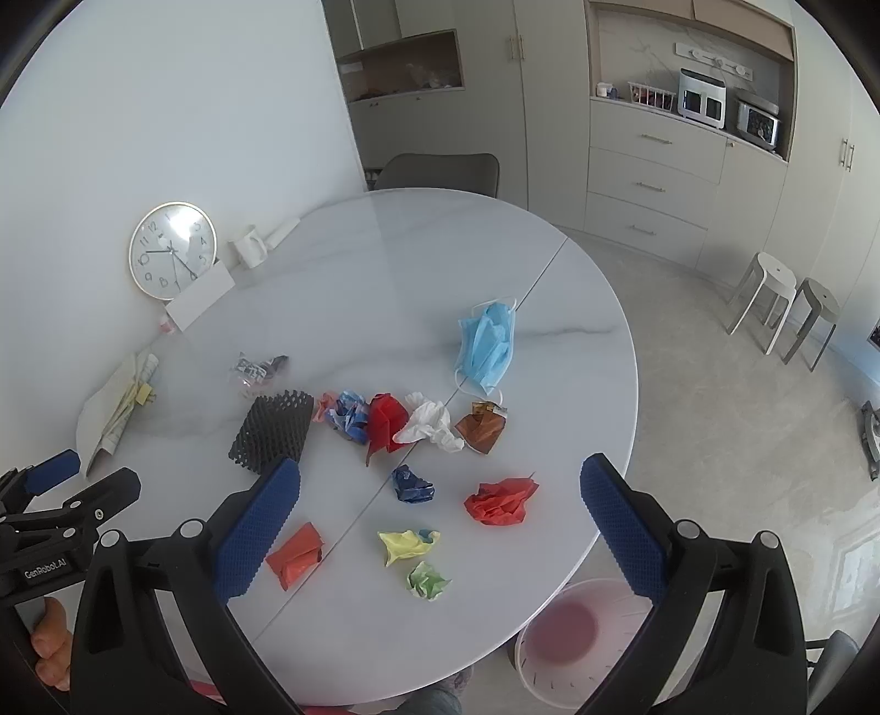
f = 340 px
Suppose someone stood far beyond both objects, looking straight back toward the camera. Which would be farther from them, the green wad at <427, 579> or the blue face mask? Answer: the green wad
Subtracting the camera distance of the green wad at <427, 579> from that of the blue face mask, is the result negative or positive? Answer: positive
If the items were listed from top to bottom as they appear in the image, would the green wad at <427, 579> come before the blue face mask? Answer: no
